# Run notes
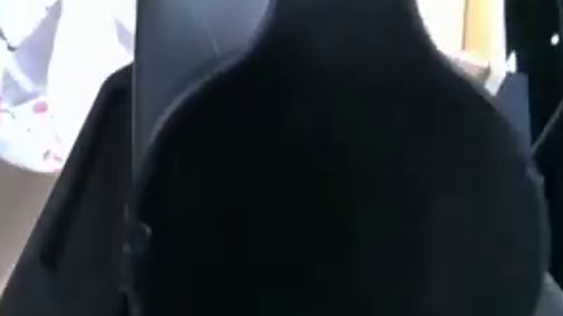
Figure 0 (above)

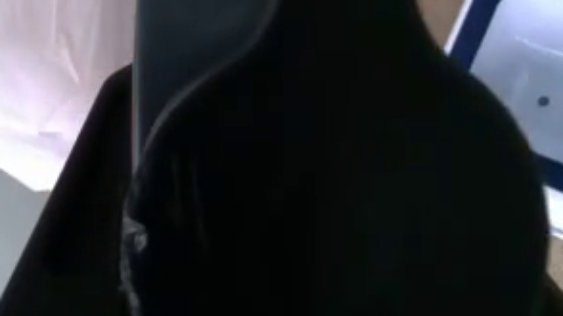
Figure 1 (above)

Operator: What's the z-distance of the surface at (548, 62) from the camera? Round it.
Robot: Its depth is about 12 inches.
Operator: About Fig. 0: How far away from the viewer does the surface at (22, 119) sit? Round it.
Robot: 13 inches or so.
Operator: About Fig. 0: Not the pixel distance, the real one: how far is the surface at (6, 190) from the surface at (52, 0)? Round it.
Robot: They're about 10 inches apart.
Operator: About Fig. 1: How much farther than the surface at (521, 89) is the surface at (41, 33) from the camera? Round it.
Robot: The surface at (41, 33) is 4 inches farther back.
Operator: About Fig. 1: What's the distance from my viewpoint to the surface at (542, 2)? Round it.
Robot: It's roughly 12 inches from the lens.
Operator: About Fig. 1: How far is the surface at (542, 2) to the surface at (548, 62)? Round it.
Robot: About 1 inch, straight-line.
